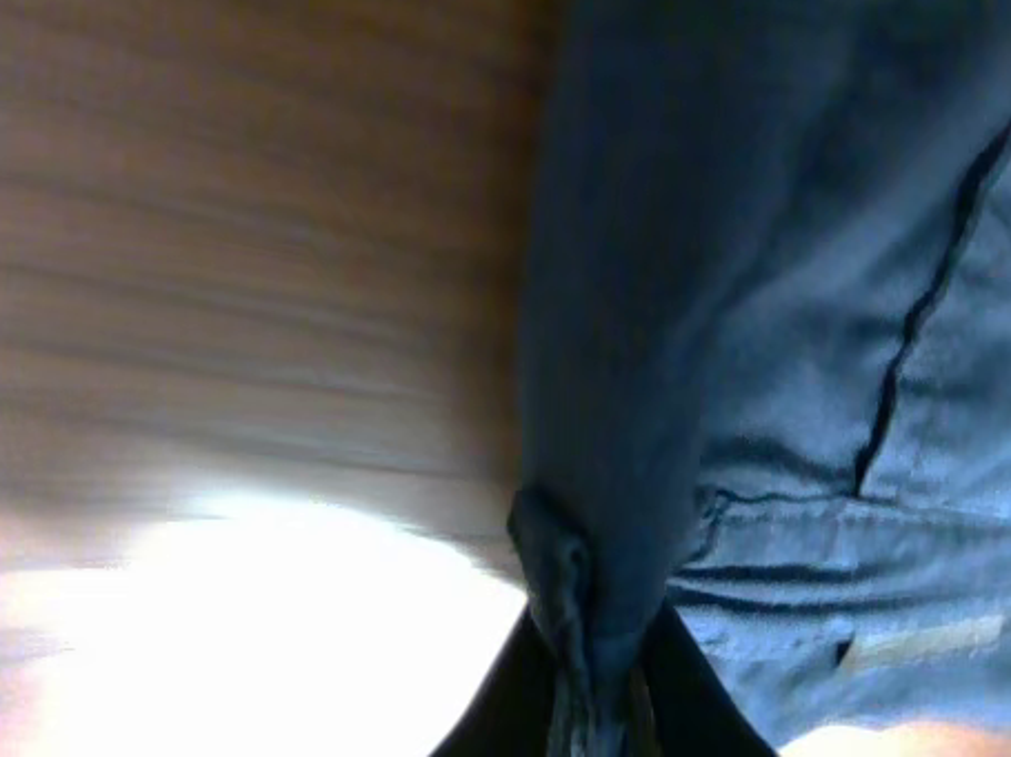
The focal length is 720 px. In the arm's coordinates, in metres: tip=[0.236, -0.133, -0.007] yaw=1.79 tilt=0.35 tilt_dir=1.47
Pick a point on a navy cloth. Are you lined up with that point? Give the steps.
Navy cloth: at (912, 336)
Spot straight below the gripper: (576, 578)
Offset right in the picture ≈ 0.046 m
Offset up in the picture ≈ 0.032 m
Picture right, in the arm's axes = (cos(yaw), sin(yaw)) = (cos(1.79), sin(1.79)) = (-0.217, 0.976)
Picture up, in the arm's axes = (-sin(yaw), cos(yaw)) = (-0.976, -0.217)
Move = offset right × picture right + offset up × picture up = 0.046 × (-0.217, 0.976) + 0.032 × (-0.976, -0.217) = (-0.041, 0.038) m
New position = tip + move = (0.236, -0.133) + (-0.041, 0.038) = (0.195, -0.095) m
Distance to move = √((-0.041)² + 0.038²) = 0.056 m
Lined up (within 0.02 m)? 0.056 ≥ 0.02, so no
